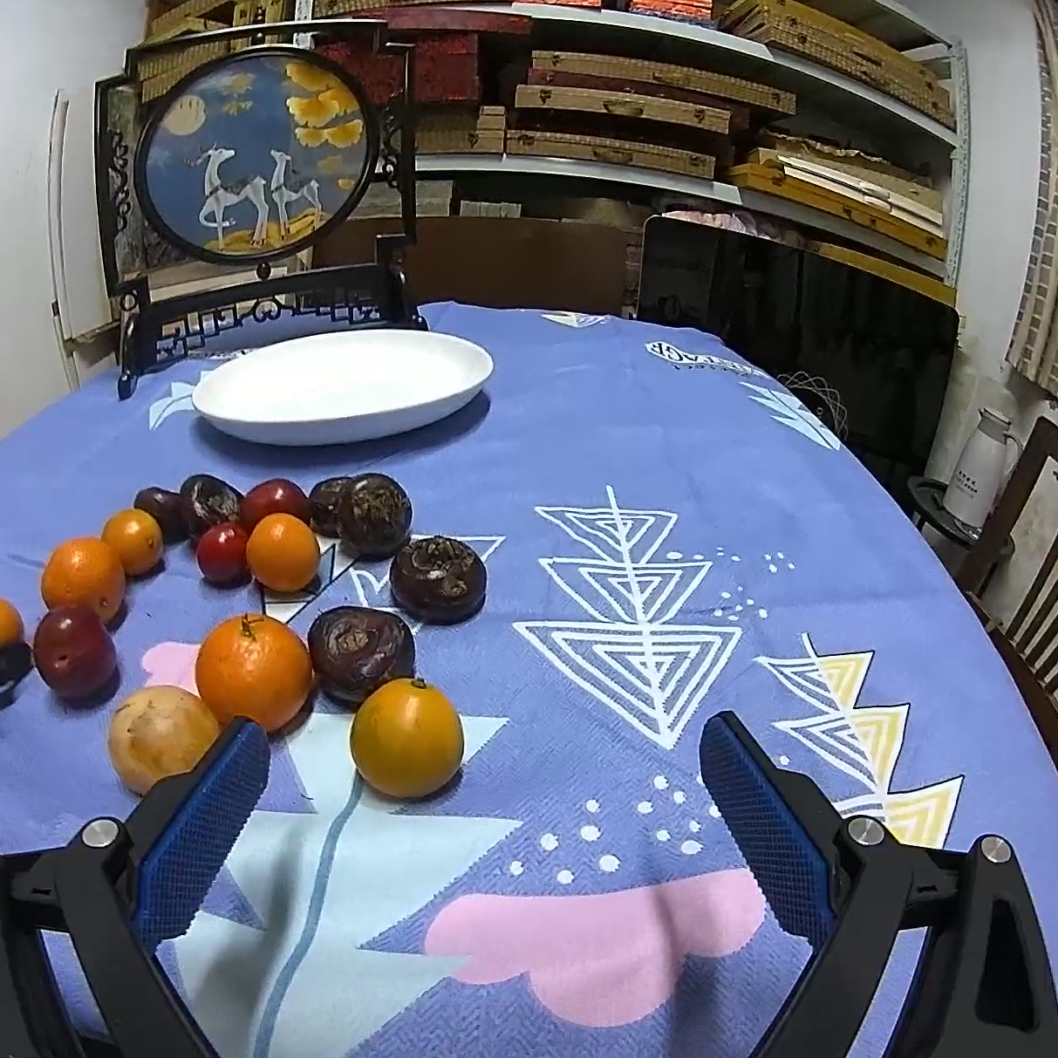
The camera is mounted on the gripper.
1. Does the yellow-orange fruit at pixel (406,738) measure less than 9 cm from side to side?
yes
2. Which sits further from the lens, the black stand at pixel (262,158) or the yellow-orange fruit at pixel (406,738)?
the black stand
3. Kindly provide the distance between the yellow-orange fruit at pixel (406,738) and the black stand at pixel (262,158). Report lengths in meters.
0.682 m
